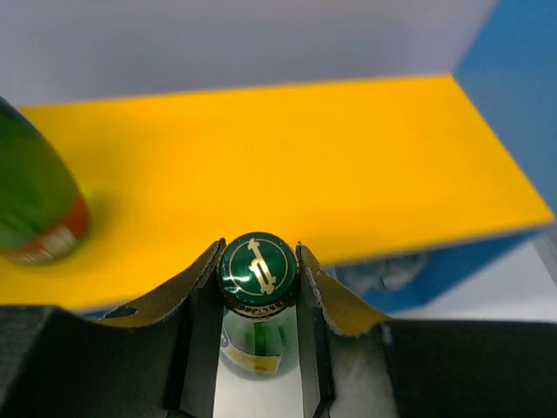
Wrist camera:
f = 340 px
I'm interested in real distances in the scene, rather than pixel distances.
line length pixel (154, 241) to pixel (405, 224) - 20.2 centimeters
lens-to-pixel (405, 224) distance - 28.5 centimeters
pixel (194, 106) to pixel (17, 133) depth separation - 15.5 centimeters
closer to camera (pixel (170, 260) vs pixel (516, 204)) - pixel (170, 260)
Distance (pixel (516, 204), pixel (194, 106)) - 31.6 centimeters
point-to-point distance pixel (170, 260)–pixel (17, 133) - 12.0 centimeters
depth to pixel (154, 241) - 25.6 centimeters
